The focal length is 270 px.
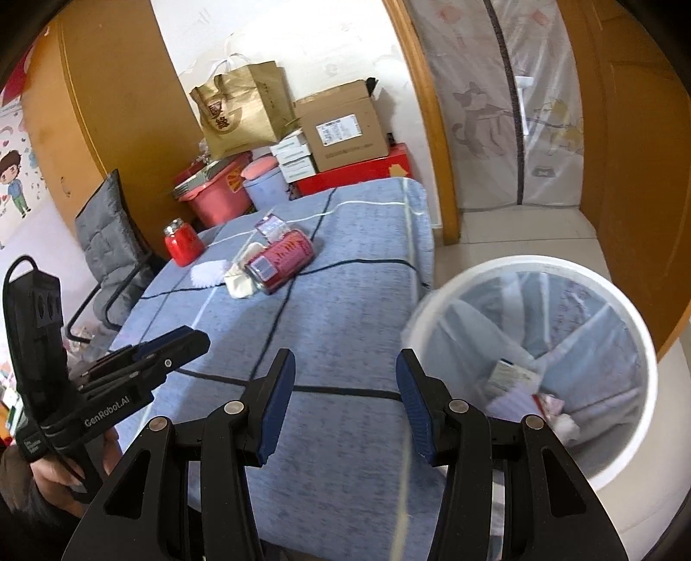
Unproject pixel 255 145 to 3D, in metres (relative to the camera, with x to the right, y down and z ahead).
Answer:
(-0.307, -0.502, 0.788)

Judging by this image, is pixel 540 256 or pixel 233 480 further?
pixel 540 256

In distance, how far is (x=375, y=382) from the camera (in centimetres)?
20.1

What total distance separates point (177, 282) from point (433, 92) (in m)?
0.961

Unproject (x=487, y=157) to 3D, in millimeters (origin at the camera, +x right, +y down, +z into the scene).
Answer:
(689, -636, 1023)

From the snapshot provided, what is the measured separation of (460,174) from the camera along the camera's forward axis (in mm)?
1130

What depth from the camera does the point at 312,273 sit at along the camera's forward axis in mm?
342

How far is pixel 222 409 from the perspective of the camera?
0.072m

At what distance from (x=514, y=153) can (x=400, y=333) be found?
1.261 metres

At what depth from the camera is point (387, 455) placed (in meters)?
0.159

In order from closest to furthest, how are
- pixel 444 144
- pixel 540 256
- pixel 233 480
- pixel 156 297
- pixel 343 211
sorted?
pixel 233 480 → pixel 540 256 → pixel 343 211 → pixel 156 297 → pixel 444 144

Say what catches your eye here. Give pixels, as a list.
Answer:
- white round lined bin (603, 403)

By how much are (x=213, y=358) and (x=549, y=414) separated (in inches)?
15.62

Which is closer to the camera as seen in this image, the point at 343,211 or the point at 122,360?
the point at 122,360

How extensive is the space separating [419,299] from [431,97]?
2.704 feet

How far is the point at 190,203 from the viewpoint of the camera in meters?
0.898

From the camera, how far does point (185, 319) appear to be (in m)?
0.369

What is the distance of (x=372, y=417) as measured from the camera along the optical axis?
0.180 meters
